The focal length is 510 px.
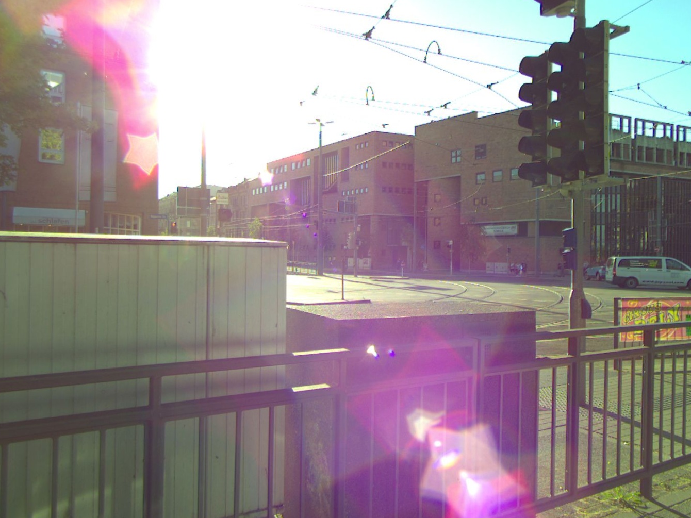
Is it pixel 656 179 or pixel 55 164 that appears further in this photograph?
pixel 656 179

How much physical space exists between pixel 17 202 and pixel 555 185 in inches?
1024

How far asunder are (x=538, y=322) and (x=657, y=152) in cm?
7540

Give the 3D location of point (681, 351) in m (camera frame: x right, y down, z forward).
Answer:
(4.99, 1.32, 7.77)

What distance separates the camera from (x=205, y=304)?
598 inches

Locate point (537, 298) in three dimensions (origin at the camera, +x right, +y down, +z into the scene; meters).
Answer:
(7.15, 1.41, 19.29)

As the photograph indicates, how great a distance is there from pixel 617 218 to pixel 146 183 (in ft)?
197

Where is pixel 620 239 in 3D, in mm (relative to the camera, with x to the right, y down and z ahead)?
(35031, -2446, 66278)

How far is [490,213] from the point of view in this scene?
67.8 meters

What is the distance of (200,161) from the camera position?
32.0 m

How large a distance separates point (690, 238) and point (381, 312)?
72.3m

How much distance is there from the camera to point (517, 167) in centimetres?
537

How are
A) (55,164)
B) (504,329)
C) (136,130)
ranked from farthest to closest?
(136,130), (55,164), (504,329)

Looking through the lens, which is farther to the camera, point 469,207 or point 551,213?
point 469,207

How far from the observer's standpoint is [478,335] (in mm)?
10162

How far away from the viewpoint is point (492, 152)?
222 feet

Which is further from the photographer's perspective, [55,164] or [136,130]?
[136,130]

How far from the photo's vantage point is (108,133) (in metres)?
21.7

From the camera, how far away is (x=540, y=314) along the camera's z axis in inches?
548

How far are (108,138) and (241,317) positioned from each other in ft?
44.8

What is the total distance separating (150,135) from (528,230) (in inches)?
1966

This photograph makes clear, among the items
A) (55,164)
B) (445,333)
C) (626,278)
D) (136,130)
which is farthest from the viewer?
(626,278)

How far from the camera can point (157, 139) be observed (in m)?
27.2
